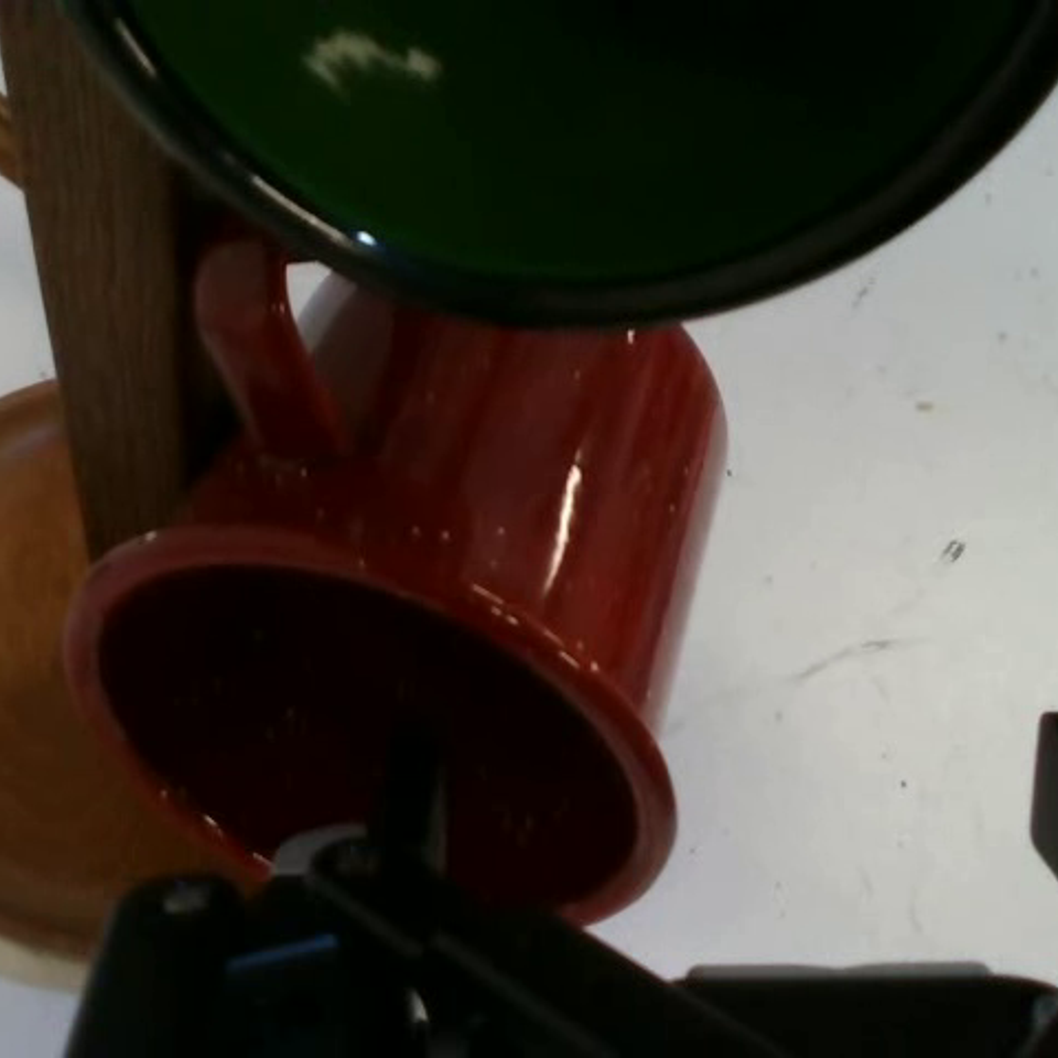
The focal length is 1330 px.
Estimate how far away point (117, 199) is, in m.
0.174
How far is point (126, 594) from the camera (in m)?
0.195
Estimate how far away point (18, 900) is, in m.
0.266
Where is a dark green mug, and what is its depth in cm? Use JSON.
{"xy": [508, 159], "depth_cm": 13.3}
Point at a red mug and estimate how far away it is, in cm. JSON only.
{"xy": [444, 538], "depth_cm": 18.4}
